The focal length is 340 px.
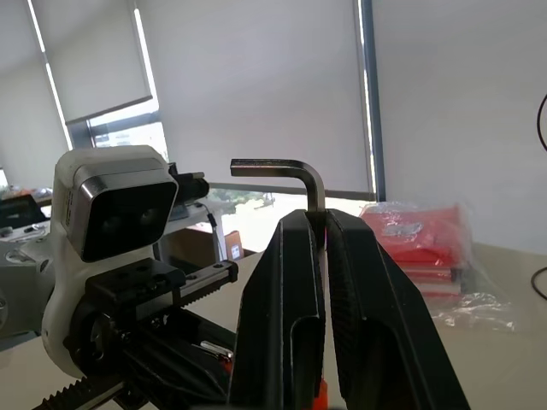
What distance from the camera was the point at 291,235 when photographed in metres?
0.077

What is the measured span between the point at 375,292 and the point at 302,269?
1.4 centimetres

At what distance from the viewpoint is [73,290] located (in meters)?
0.152

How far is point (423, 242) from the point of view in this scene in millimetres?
508

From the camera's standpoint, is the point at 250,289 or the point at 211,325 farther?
the point at 211,325

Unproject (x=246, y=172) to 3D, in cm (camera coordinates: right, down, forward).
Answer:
(-0.7, -1.0, 10.6)

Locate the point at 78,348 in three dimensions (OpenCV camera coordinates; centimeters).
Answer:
(-8.3, 6.2, 14.5)

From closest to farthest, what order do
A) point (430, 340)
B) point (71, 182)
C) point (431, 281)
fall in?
point (430, 340), point (71, 182), point (431, 281)

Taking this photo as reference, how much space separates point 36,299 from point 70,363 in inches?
1.98

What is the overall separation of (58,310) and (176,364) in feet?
0.217

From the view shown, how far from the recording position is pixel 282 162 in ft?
0.334

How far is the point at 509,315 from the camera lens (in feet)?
1.297

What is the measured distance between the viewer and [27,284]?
178mm

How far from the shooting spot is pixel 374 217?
61.1cm

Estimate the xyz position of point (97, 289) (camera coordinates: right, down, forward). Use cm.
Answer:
(-7.3, 3.7, 14.3)

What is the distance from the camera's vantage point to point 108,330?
0.447 ft

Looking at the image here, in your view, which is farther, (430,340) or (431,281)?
(431,281)

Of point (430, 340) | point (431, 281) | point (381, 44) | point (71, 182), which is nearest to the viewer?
point (430, 340)

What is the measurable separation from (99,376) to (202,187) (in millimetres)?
95

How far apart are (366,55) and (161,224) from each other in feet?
3.053

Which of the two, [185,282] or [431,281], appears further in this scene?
[431,281]

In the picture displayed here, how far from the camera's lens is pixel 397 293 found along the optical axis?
0.063 m

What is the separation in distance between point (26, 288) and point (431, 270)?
46.5cm
